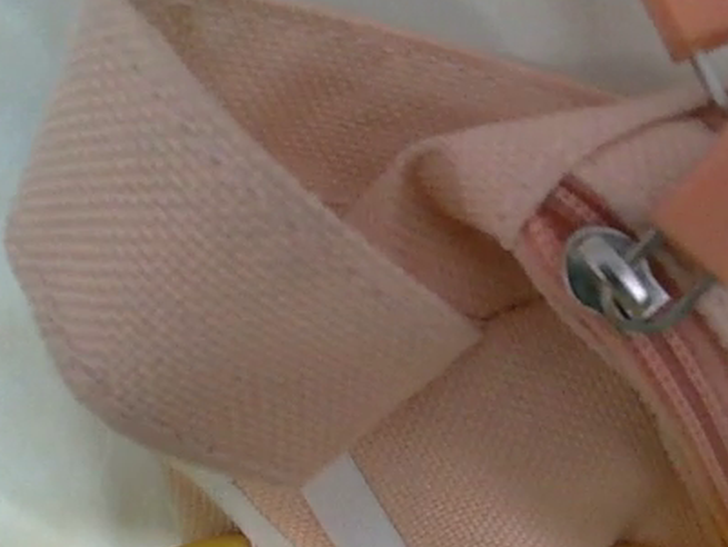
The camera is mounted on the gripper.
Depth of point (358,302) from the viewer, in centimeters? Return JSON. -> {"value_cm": 7.0}
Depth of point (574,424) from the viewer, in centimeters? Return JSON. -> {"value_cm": 8.3}
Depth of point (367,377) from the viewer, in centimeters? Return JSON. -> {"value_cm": 7.5}
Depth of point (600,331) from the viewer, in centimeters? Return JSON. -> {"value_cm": 6.9}
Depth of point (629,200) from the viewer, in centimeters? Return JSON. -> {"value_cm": 6.7}
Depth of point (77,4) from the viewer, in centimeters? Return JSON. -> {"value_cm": 8.0}
